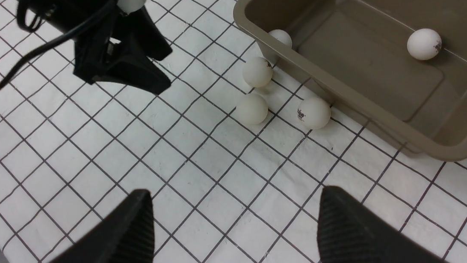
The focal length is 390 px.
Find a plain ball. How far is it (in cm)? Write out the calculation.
Location: (425, 39)
Endpoints: (424, 28), (424, 60)
Span in pixels = 60 − 28 = 32 px
True span ≈ 3.5 cm
Distance from the camera = focal length × true span ÷ span in pixels = 390 × 3.5 ÷ 32 = 42.7 cm
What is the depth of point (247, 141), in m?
0.422
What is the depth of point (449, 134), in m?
0.393
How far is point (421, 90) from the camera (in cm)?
43.6
